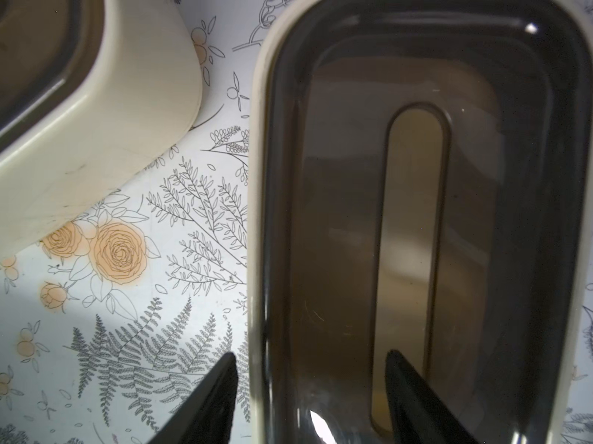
Q1. Please compare the surface at (239, 227) and the surface at (114, 128) and say which is nearer to the camera.
A1. The surface at (114, 128).

Q2. What is the direct line distance between the surface at (102, 205) and the surface at (108, 401)?
A2. Around 13.1 cm, point to point.

Q3. What is the depth value of the surface at (49, 418)?
A3. About 19.0 cm.

Q4. Which of the surface at (505, 35) and the surface at (102, 205) is at the greater distance from the camera?
A4. The surface at (102, 205) lies farther out.

Q5. Is the surface at (62, 423) at less than 10 cm from the camera?
A5. no

Q6. In the actual world, the surface at (505, 35) is how far from the surface at (49, 418)?
A6. My estimate is 33.0 cm.

Q7. From the camera, how far is the surface at (108, 401)?
A7. About 18.4 cm from the camera.

